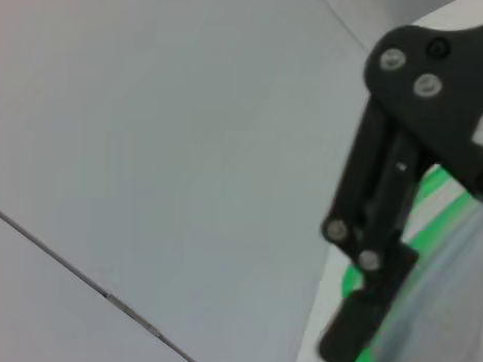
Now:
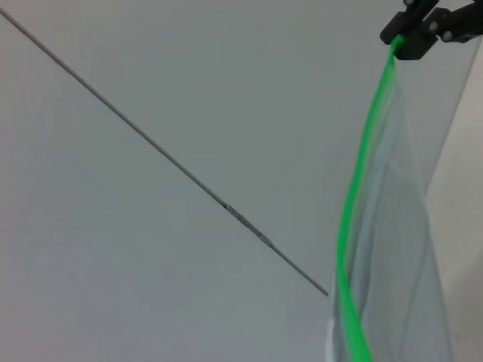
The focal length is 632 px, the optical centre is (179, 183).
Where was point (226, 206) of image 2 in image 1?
[107, 296]
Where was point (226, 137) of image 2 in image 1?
[107, 216]
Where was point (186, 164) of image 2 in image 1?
[59, 251]
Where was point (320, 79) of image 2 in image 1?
[212, 146]
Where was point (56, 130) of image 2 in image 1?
out of view
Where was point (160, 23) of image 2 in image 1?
[27, 89]
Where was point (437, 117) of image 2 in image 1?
[336, 179]
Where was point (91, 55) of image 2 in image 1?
out of view
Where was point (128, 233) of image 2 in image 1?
out of view
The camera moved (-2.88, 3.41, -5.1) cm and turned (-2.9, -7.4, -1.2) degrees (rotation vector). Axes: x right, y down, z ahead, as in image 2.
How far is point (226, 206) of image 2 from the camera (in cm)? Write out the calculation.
In image 1: (107, 296)
Lens distortion: small
With the camera's turn undone = (107, 296) rotated by (2.9, 7.4, 1.2) degrees = (187, 262)
Parallax in y = 262 - 206 = 56 px
Pixels from centre = 262 - 183 = 79 px
Depth = (focal length × move down - pixels from centre × move ahead) / parallax = (632 × 3.41 - 79 × (-5.1)) / 56 = (2155.12 - (-402.9)) / 56 = 2558.02 / 56 = 45.7 cm
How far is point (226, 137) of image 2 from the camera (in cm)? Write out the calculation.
In image 1: (107, 216)
Lens distortion: small
With the camera's turn undone = (107, 216) rotated by (2.9, 7.4, 1.2) degrees = (189, 183)
Parallax in y = 183 - 137 = 46 px
Pixels from centre = 183 - 183 = 0 px
Depth = (focal length × move down - pixels from centre × move ahead) / parallax = (632 × 3.41 - 0 × (-5.1)) / 46 = (2155.12 - 0) / 46 = 2155.12 / 46 = 46.9 cm
